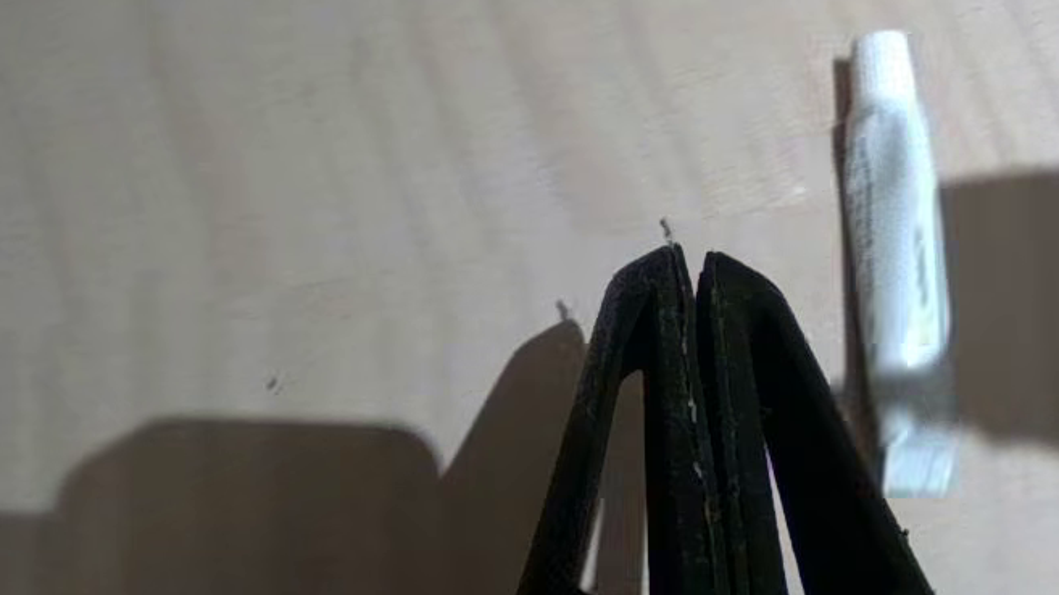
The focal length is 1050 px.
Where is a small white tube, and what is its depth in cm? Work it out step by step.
Position in the image: (888, 157)
Opposite edges: (876, 33), (918, 492)
Size in pixels = √((918 − 876)² + (492 − 33)²) = 461 px
True size ≈ 7.4 cm
Distance from the camera = focal length × true size ÷ size in pixels = 1050 × 7.4 ÷ 461 = 16.9 cm
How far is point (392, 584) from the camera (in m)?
0.146
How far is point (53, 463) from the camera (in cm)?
14.0
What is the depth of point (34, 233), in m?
0.145
